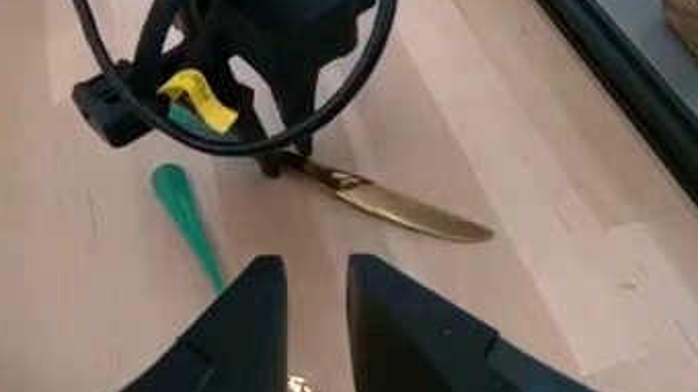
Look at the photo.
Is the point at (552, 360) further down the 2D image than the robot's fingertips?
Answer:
yep
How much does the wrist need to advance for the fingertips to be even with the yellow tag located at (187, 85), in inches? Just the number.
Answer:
8.3
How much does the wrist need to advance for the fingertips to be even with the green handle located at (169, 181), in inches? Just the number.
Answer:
10.7
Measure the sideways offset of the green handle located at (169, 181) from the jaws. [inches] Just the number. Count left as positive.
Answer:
2.3
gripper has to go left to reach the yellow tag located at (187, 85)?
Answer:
yep
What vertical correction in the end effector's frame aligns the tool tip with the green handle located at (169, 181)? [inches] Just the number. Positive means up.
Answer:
-3.3
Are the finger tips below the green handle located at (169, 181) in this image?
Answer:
yep
